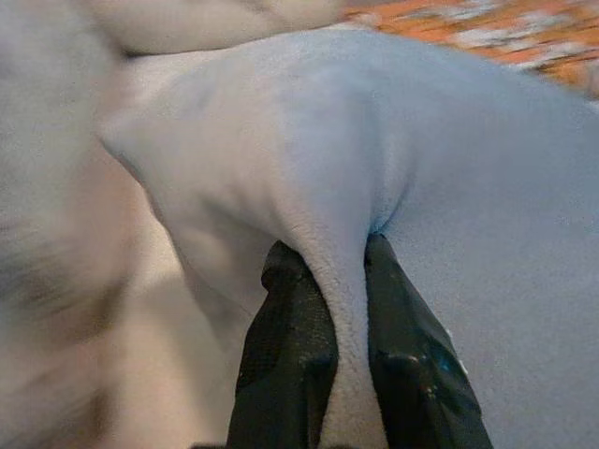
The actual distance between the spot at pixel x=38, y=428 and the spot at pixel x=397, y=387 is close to 258 millimetres.
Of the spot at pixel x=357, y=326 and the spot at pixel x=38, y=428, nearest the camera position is the spot at pixel x=357, y=326.
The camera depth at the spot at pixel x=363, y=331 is 63 millimetres.
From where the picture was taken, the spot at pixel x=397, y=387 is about 58 millimetres away.
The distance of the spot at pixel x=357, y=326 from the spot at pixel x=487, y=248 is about 73 millimetres.
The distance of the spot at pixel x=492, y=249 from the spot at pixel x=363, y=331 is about 74 millimetres.
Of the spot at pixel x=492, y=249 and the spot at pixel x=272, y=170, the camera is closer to the spot at pixel x=272, y=170.
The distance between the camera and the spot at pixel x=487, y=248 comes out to 118 millimetres.
